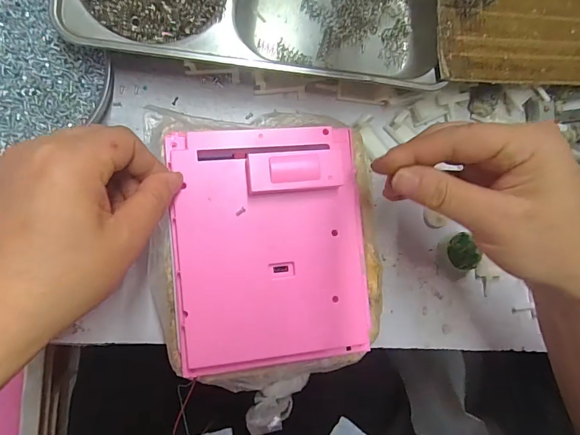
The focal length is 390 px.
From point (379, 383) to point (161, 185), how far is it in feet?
1.07

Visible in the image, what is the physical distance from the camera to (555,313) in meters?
0.23

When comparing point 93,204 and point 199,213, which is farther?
point 199,213

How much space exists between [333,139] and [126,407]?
1.413ft

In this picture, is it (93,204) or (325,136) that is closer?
(93,204)

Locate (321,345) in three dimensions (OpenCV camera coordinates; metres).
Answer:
(0.021, 0.085, 0.259)

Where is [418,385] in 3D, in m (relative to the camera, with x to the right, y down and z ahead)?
(0.265, 0.347, 0.803)

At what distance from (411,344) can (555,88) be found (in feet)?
0.85

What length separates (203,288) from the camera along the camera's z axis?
0.819ft

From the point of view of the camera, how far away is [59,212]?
0.17m

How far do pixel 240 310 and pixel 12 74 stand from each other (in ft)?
0.76

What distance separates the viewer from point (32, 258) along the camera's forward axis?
0.16 m

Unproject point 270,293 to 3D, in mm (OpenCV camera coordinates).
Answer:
(-13, 50, 256)

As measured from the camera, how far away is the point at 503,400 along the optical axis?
779 mm

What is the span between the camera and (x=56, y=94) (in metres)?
0.28

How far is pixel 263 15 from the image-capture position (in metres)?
0.31

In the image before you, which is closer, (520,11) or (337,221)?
(337,221)

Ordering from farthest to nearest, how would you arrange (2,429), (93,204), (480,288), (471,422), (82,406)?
(471,422) → (2,429) → (82,406) → (480,288) → (93,204)

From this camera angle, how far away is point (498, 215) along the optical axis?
19.5 cm

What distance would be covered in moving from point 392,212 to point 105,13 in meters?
0.26

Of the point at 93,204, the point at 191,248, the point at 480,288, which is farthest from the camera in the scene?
the point at 480,288

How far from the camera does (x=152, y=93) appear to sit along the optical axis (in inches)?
11.89

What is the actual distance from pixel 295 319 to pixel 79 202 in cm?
14.8
